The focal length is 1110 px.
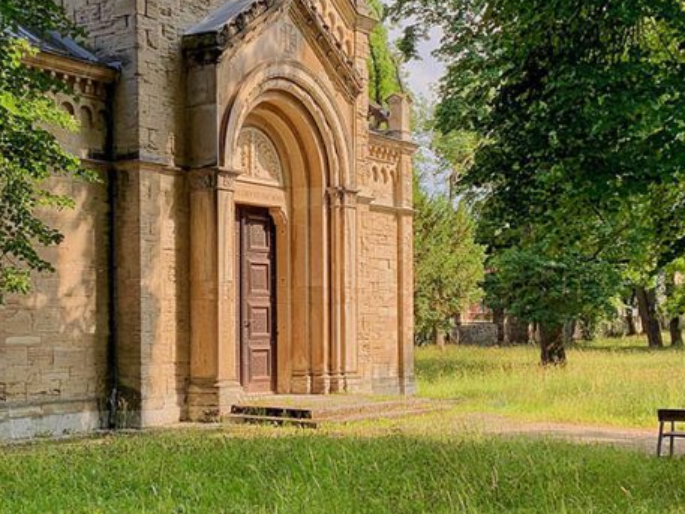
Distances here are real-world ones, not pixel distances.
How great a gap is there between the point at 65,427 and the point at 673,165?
1041cm

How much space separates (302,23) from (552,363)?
40.9 ft

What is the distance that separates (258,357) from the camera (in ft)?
59.8

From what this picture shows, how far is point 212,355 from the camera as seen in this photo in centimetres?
1625

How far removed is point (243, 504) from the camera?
370 inches

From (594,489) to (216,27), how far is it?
8997 millimetres

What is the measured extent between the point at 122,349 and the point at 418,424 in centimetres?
430

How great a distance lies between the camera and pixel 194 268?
16.3 meters

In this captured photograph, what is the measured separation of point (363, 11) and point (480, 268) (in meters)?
11.1

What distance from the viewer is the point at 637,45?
860 centimetres

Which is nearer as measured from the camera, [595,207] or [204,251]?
[595,207]

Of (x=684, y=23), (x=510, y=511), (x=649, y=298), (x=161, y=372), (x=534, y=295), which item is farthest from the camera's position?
(x=649, y=298)

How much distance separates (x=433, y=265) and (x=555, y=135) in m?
21.0

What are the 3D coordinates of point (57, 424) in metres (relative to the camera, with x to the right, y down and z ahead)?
(-3.78, 2.21, 14.81)

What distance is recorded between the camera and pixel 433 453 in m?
12.0

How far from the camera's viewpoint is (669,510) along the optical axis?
29.9ft

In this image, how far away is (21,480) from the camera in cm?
1062

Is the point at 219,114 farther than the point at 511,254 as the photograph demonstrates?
No

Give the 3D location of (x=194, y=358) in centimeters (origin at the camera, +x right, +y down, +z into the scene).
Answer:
(-218, 148, 1634)

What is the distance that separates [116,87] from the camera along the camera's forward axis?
611 inches

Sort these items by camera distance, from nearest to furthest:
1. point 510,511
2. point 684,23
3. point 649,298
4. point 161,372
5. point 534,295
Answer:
point 684,23 < point 510,511 < point 161,372 < point 534,295 < point 649,298

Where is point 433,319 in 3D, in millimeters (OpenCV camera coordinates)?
(2480, 1688, 30473)

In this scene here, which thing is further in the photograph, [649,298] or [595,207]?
[649,298]
